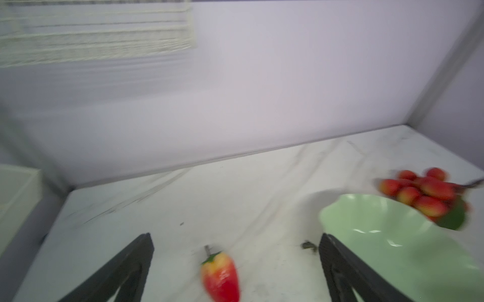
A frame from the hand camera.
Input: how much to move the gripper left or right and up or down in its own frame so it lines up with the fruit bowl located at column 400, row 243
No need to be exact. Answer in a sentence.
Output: The in-plane displacement from the gripper axis to the fruit bowl located at column 400, row 243 amounts to 32 cm to the right and 21 cm down.
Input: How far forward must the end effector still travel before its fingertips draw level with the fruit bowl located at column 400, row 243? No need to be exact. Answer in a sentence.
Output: The approach depth from the fingertips to the fruit bowl located at column 400, row 243 is about 15 cm.
